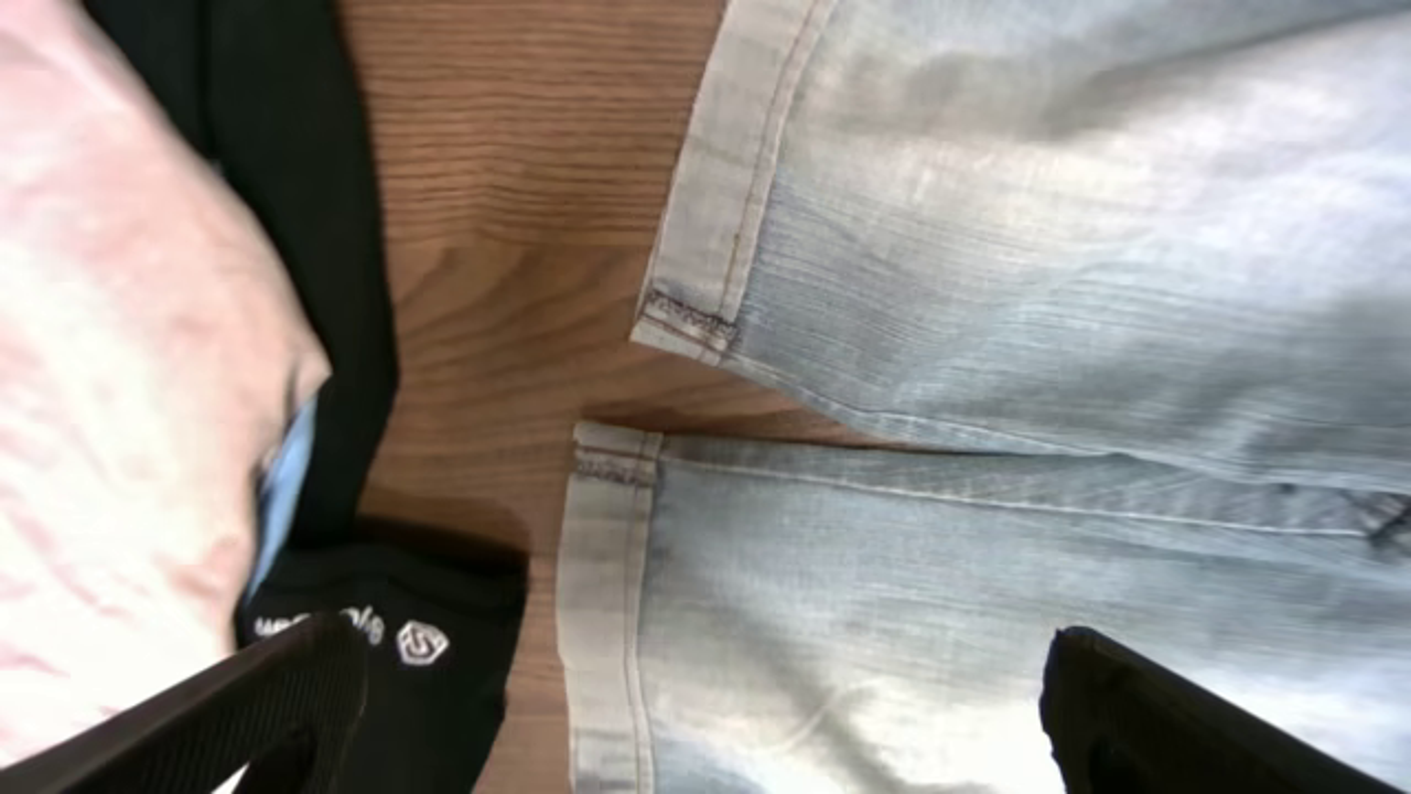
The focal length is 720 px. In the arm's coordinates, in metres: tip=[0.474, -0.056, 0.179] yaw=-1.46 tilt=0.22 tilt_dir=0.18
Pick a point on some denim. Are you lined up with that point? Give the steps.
Denim: at (821, 594)
Going straight down, the gripper lands at: (714, 374)
Error right in the picture ~ 0.046 m
Error up in the picture ~ -0.095 m
Picture right, in the arm's axes = (cos(yaw), sin(yaw)) = (cos(-1.46), sin(-1.46)) = (0.111, -0.994)
Picture up, in the arm's axes = (-sin(yaw), cos(yaw)) = (0.994, 0.111)
Move = error right * picture right + error up * picture up = 0.046 * (0.111, -0.994) + (-0.095) * (0.994, 0.111) = (-0.089, -0.056) m
Goal = tip + move = (0.474, -0.056) + (-0.089, -0.056) = (0.385, -0.112) m
Distance to move = sqrt((-0.089)**2 + (-0.056)**2) = 0.105 m
Lined up (within 0.02 m)? 0.105 >= 0.02, so no
